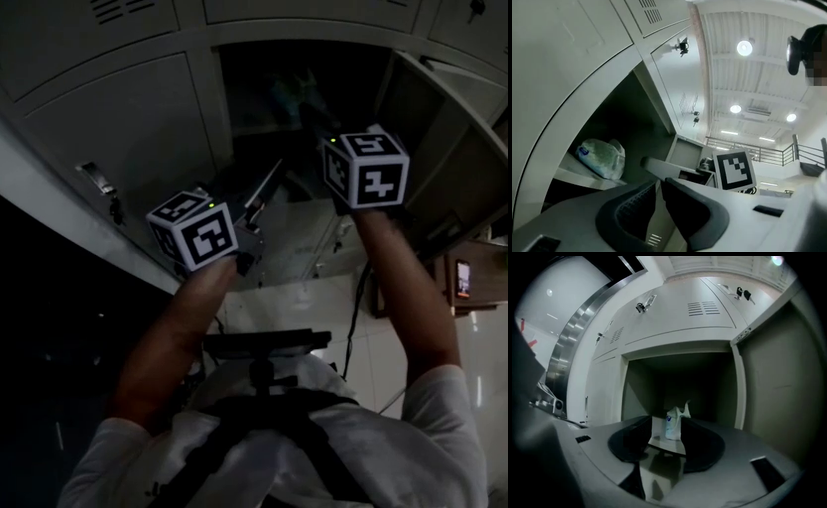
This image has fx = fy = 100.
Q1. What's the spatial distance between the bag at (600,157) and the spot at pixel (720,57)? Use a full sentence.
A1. The spot at pixel (720,57) lies at a distance from the bag at (600,157) of about 184.0 inches.

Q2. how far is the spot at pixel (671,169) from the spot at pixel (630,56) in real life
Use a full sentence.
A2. From the spot at pixel (630,56) to the spot at pixel (671,169) it is 7.6 inches.

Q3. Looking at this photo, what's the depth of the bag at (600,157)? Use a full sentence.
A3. From where the picture was taken, the bag at (600,157) is about 8.8 inches away.

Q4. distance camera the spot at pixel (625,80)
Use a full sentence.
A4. Relative to the camera, the spot at pixel (625,80) sits at a depth of 7.8 inches.

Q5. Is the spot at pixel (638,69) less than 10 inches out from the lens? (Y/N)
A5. Y.

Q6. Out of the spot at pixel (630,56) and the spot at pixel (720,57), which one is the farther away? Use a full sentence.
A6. Between the spot at pixel (720,57) and the spot at pixel (630,56), the one that lies farther from the camera is the spot at pixel (720,57).

